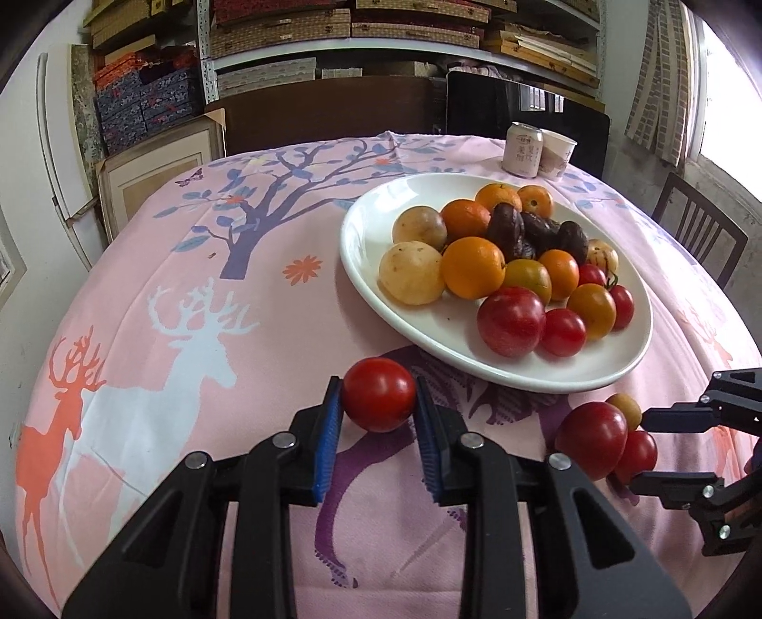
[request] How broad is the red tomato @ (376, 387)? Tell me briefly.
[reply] My estimate is 1.1 inches.
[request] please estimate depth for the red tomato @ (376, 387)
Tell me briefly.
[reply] Roughly 4.2 inches from the viewpoint.
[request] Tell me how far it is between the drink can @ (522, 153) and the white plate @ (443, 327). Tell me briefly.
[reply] I get 15.6 inches.
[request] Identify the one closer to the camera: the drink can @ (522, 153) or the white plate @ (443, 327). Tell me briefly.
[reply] The white plate is closest.
